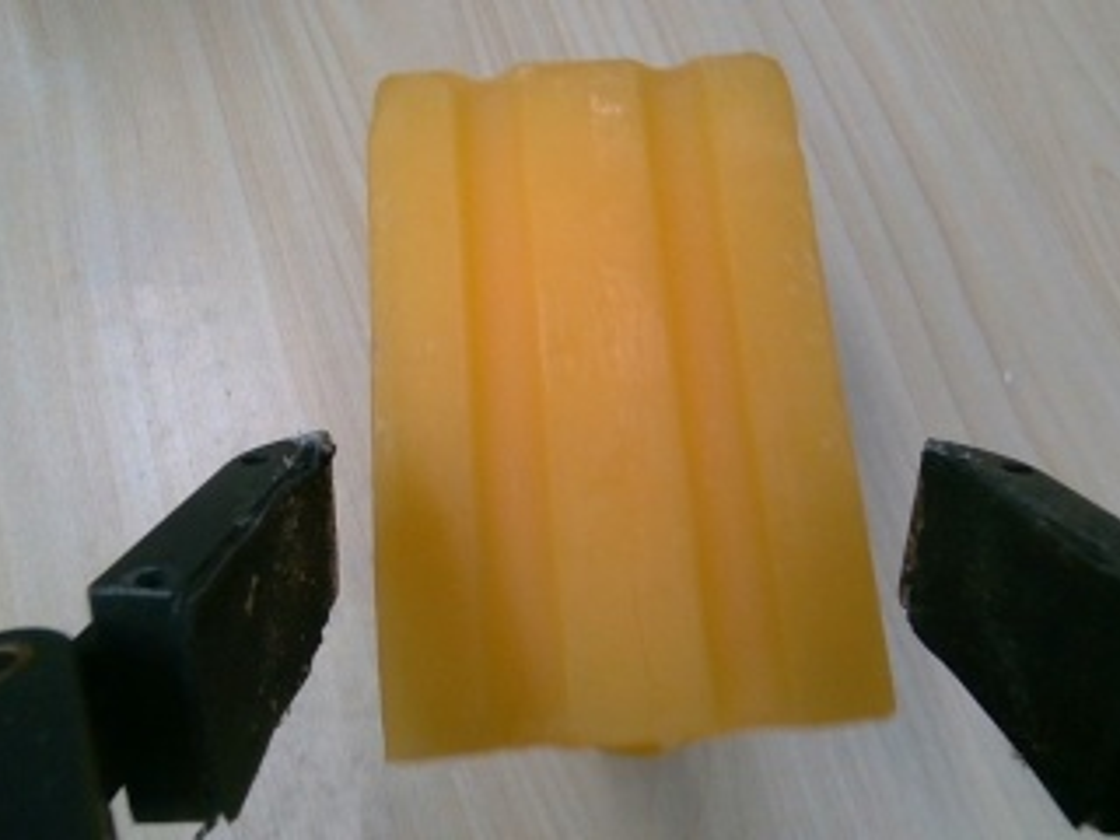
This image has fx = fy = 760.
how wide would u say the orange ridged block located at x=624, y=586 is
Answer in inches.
2.8 inches or so.
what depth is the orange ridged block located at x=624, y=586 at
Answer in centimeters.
Approximately 10.8 centimeters.
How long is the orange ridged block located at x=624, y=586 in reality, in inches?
Best guess, 4.2 inches.
